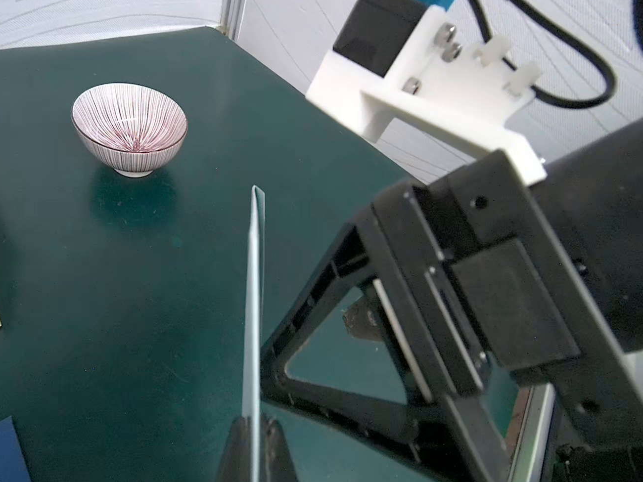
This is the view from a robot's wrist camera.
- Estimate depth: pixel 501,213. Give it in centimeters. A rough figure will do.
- 9 cm
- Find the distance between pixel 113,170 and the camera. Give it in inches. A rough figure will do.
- 13 in
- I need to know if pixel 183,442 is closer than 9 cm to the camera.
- no
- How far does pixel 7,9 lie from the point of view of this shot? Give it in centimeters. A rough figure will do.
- 37 cm
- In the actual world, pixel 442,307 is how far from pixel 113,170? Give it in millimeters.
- 368 mm
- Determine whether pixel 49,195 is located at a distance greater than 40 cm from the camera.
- no
